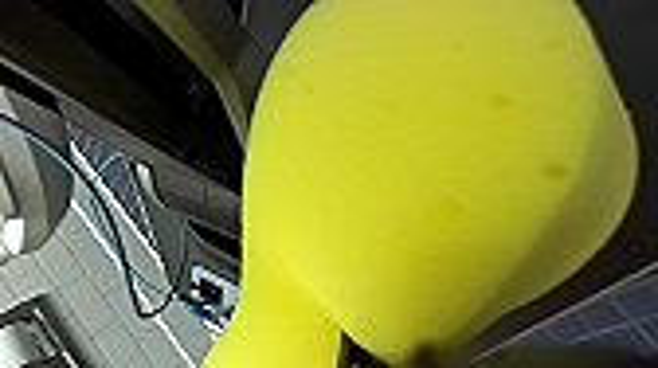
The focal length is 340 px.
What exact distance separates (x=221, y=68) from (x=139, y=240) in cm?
115.2

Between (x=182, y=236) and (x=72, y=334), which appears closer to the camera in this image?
(x=182, y=236)

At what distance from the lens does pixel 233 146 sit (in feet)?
0.636

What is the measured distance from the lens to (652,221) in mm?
219

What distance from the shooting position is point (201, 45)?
159mm

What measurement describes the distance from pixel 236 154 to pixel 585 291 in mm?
270

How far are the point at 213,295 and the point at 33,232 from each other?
0.289m

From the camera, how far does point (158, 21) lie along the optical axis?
0.469ft

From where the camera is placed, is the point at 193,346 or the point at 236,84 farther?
the point at 193,346

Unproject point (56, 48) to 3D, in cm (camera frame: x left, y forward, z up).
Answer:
(9.3, 12.0, 4.9)

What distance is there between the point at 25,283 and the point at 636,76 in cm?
127.9

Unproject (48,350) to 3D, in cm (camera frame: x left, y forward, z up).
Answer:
(69.8, 87.5, -42.2)

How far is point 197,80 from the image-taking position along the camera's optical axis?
0.178 m

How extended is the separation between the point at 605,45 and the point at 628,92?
3.1 centimetres

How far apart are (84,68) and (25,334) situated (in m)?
1.078

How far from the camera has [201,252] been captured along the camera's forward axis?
0.424 metres

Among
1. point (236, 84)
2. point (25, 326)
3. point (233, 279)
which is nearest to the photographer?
point (236, 84)

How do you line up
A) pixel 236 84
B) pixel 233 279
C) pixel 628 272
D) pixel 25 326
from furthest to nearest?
pixel 25 326 > pixel 233 279 > pixel 628 272 > pixel 236 84

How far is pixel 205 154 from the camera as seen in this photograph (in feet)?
0.599

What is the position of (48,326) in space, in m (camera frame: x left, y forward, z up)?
(0.717, 0.898, -0.371)

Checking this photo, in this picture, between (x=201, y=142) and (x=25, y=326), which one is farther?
(x=25, y=326)

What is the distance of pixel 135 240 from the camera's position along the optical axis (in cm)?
114.2

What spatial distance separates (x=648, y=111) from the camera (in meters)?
0.196
